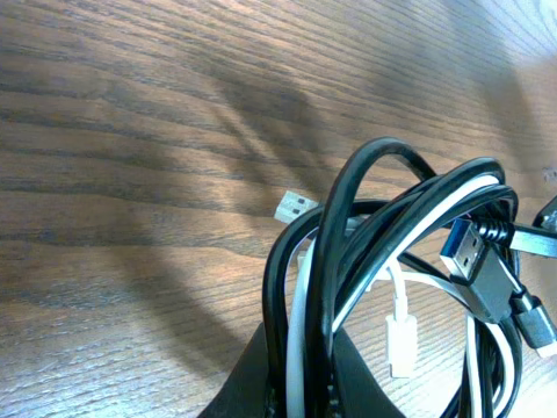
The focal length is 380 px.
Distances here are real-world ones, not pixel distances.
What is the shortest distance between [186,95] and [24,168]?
6.3cm

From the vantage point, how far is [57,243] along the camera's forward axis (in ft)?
0.396

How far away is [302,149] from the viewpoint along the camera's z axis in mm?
188

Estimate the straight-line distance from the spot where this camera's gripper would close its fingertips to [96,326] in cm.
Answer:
7.0

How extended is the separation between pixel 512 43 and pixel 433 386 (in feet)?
1.234

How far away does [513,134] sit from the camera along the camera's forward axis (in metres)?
0.371

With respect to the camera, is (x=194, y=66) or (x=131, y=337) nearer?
(x=131, y=337)

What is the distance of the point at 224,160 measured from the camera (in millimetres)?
160

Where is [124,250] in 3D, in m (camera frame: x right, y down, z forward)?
(-0.052, 0.014, 0.132)

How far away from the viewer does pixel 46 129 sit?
123 mm

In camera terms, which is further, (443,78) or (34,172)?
(443,78)

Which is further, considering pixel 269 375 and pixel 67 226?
pixel 67 226

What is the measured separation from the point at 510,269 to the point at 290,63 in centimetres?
13.7

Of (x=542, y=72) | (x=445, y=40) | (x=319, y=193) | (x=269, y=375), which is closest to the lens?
(x=269, y=375)

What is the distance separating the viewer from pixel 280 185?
6.96 inches

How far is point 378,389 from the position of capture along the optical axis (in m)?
0.062

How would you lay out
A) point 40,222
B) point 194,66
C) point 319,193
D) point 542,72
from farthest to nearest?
1. point 542,72
2. point 319,193
3. point 194,66
4. point 40,222

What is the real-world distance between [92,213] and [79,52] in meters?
0.055

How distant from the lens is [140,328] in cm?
13.3

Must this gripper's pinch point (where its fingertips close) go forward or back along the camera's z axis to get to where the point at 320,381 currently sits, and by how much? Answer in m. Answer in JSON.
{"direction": "back", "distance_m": 0.023}

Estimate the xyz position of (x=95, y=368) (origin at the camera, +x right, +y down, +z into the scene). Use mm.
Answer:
(-58, 51, 123)

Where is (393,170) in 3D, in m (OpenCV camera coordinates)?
(0.073, -0.025, 0.234)

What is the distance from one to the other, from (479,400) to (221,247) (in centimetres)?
10.8

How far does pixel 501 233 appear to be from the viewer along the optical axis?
0.117 m

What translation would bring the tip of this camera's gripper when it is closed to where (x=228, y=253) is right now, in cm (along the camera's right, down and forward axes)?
(-2.6, -1.5, 6.1)

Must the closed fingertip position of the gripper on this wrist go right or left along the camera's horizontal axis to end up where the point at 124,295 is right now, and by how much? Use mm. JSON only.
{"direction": "left", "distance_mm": 57}
